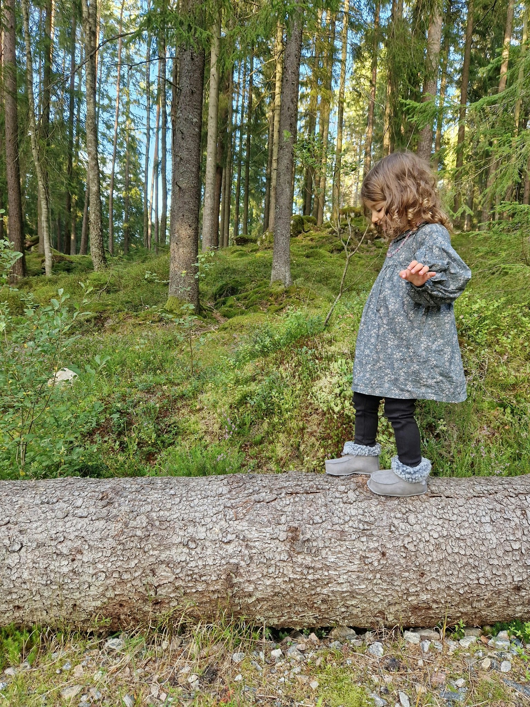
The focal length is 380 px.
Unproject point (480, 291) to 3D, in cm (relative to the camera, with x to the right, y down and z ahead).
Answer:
(246, -71, 436)

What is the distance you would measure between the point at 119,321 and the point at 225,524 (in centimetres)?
634

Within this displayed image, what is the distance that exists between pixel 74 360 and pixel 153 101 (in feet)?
85.1

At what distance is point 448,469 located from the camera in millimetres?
2951

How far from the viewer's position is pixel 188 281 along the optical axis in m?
7.40

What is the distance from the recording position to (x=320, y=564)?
1951mm

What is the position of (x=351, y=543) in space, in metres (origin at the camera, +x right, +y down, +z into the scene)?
(0.45, 0.98, 1.97)

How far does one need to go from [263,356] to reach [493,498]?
2921mm

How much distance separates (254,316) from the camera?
7.08 m

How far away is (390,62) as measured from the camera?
7754 mm

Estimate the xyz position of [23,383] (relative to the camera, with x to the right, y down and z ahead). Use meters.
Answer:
(-1.77, 0.22, 2.79)

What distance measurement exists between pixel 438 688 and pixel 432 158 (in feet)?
18.4

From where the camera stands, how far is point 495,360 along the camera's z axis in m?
3.54

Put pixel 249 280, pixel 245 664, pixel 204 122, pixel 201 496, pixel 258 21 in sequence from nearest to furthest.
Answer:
pixel 245 664, pixel 201 496, pixel 258 21, pixel 249 280, pixel 204 122

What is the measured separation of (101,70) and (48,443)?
27.0 m

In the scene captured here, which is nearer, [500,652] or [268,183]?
[500,652]

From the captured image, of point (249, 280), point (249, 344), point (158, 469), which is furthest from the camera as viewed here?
point (249, 280)

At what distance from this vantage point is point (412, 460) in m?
2.07

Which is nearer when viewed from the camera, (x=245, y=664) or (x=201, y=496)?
(x=245, y=664)

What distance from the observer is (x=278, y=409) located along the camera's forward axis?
373 cm

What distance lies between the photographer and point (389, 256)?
2383mm

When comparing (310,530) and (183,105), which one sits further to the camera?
(183,105)

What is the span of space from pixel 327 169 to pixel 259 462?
4090 mm
